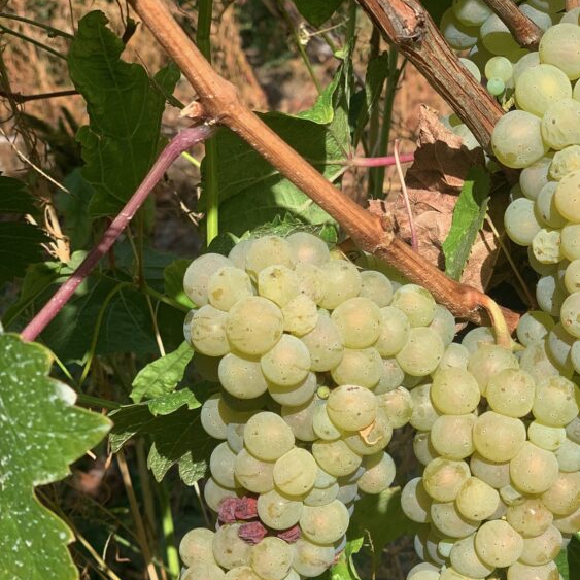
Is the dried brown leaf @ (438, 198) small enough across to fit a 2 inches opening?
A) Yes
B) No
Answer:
A
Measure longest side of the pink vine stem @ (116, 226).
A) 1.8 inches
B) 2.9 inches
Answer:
B
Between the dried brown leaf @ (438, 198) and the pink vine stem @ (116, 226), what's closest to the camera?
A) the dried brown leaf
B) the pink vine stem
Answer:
B
